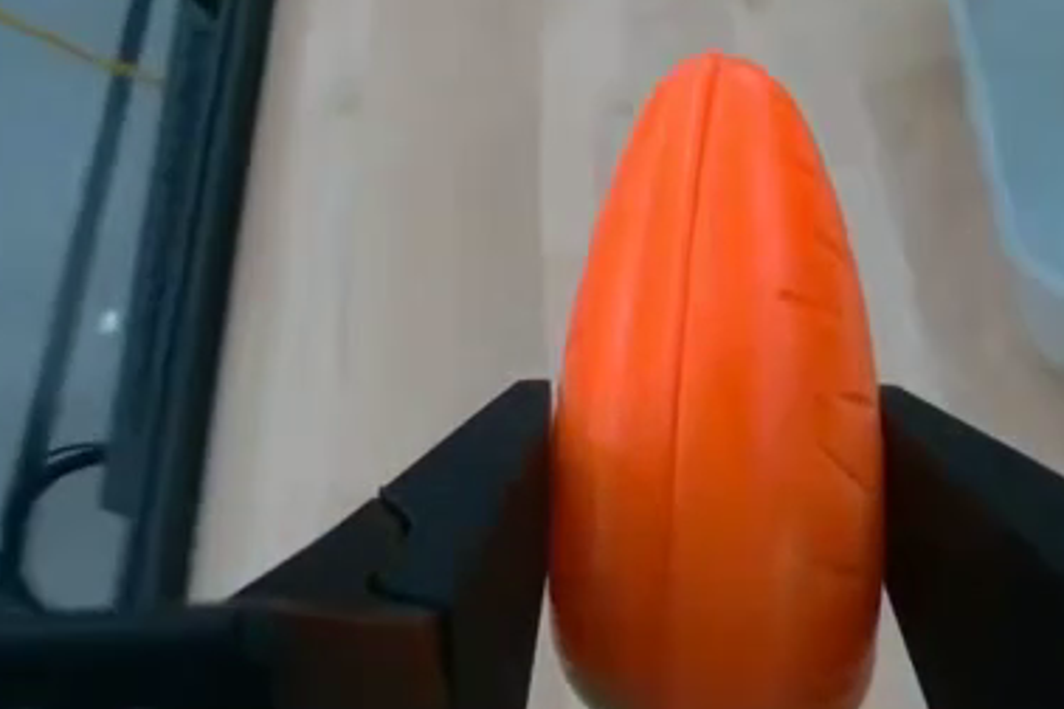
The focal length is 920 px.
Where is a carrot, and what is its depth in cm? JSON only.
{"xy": [719, 440], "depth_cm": 8.8}
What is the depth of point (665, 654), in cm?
8.8
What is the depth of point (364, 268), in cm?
40.4
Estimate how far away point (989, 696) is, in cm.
7.8
